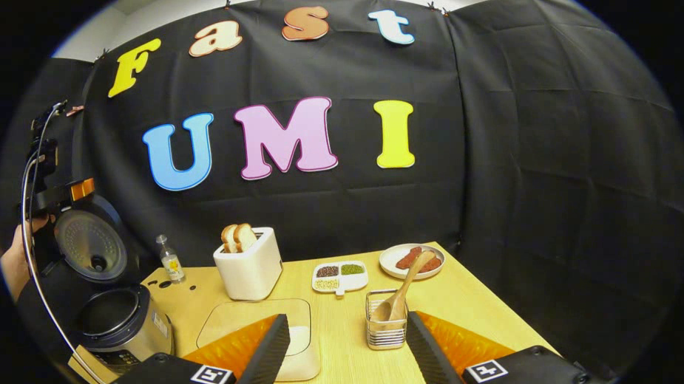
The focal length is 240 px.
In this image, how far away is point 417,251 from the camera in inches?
28.26

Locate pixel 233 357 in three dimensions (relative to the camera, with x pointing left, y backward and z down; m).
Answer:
(0.051, -0.074, 0.084)

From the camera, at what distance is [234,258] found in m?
0.52

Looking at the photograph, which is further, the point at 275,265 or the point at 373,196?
the point at 373,196

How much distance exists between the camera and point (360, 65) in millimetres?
845

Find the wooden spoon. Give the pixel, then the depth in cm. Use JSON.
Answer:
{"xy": [401, 294], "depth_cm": 37.1}

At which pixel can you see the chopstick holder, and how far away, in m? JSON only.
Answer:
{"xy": [386, 325], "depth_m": 0.337}

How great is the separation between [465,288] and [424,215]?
517 mm

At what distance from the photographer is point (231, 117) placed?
76.6 cm

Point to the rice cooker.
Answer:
(121,321)

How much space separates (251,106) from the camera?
766 mm

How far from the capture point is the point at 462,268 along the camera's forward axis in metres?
0.60

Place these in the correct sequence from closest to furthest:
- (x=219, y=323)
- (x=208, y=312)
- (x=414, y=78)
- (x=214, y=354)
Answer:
(x=214, y=354) → (x=219, y=323) → (x=208, y=312) → (x=414, y=78)

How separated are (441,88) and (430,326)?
3.733ft

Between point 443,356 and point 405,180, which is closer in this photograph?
point 443,356

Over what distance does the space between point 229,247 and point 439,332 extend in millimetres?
579

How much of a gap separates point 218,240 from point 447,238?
1.02 meters

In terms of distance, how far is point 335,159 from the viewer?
86.8cm

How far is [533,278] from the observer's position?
26.58 inches

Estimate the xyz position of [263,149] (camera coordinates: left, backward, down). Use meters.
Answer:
(0.279, -0.807, -0.176)
